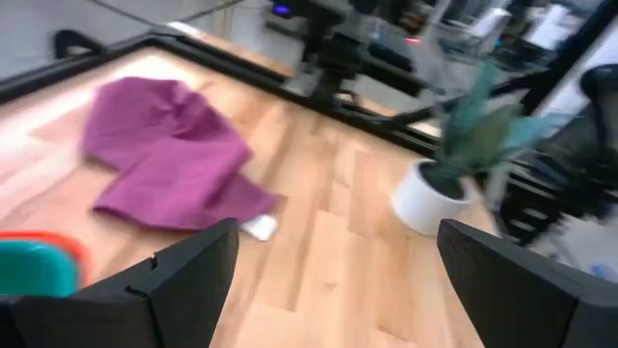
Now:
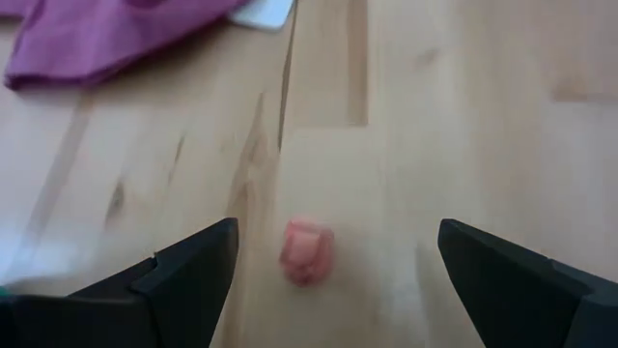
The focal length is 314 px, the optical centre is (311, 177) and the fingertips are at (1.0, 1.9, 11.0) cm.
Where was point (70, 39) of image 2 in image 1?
[146, 197]
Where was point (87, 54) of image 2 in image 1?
[156, 213]
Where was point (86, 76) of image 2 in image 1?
[152, 226]
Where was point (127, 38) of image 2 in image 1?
[191, 218]
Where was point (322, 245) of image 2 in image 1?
out of view
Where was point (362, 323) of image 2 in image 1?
out of view
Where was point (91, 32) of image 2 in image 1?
[162, 199]
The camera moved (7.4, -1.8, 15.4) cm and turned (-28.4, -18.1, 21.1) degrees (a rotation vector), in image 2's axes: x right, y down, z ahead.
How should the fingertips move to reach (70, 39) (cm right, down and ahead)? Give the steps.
Match in image 1: (146, 197)
Lens distortion: small
Corrected for the turn = (146, 197) rotated by (28.4, 18.1, -21.1) degrees = (241, 82)
Shift in x = 241 − 70 = 171 px
Pixels from centre = 241 − 311 = -70 px
Depth = (focal length × move right − pixels from centre × move ahead) ÷ shift = (314 × 7.4 − (-70) × 15.4) ÷ 171 = (2323.6 − (-1078)) ÷ 171 = 3401.6 ÷ 171 = 19.9 cm
Right of the camera ≈ -15.6 cm
Down from the camera ≈ -8.9 cm
Offset = (right, down, depth) − fingertips = (-15.6, -8.9, 19.9) − (1.0, 1.9, 11.0) = (-16.6, -10.8, 8.9) cm
Would closing now pinch that exact spot? no
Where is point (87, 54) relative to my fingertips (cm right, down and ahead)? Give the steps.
Match in image 1: (156, 213)
Lens distortion: small
Corrected for the turn = (156, 213) rotated by (28.4, 18.1, -21.1) degrees = (256, 92)
Shift in x = 256 − 87 = 169 px
Pixels from centre = 256 − 311 = -55 px
Depth = (focal length × move right − pixels from centre × move ahead) ÷ shift = (314 × 7.4 − (-55) × 15.4) ÷ 169 = (2323.6 − (-847)) ÷ 169 = 3170.6 ÷ 169 = 18.8 cm
Right of the camera ≈ -13.6 cm
Down from the camera ≈ -7.4 cm
Offset = (right, down, depth) − fingertips = (-13.6, -7.4, 18.8) − (1.0, 1.9, 11.0) = (-14.6, -9.3, 7.8) cm
Would closing now pinch that exact spot? no
